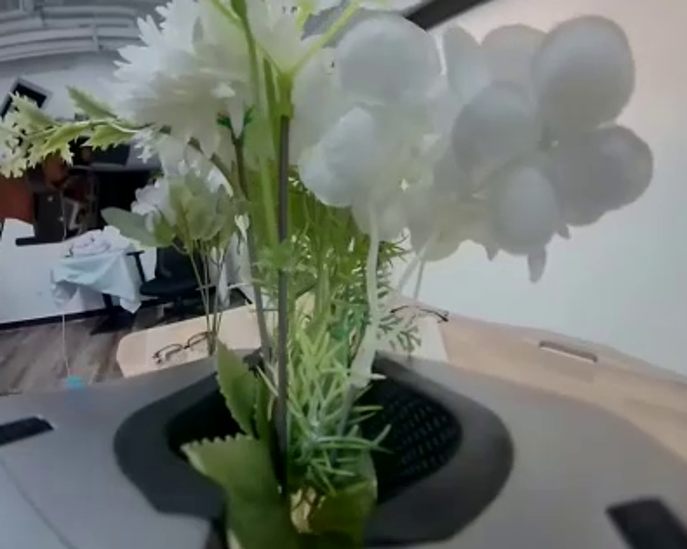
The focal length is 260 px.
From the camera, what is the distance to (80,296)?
5.526 feet

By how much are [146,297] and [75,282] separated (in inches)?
24.00

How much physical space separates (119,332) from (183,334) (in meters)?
1.80

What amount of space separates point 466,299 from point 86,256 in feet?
8.15

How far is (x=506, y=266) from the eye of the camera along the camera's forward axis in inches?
31.74

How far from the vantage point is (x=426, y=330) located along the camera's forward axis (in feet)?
1.83

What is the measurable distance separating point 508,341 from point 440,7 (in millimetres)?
1039

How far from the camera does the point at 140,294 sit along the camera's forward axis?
5.966 ft

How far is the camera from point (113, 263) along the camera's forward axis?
159.3cm

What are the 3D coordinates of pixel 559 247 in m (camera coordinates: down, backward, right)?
(-0.049, -0.674, 0.638)

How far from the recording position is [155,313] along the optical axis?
2.03 meters

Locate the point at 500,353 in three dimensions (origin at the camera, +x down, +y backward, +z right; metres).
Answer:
(0.158, -0.474, 0.294)

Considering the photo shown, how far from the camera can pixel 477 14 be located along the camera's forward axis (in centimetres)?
56.1

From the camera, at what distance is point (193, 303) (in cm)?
221.9

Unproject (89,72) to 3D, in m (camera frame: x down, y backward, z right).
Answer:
(-1.725, -1.274, -2.327)

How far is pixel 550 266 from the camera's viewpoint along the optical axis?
2.317 ft
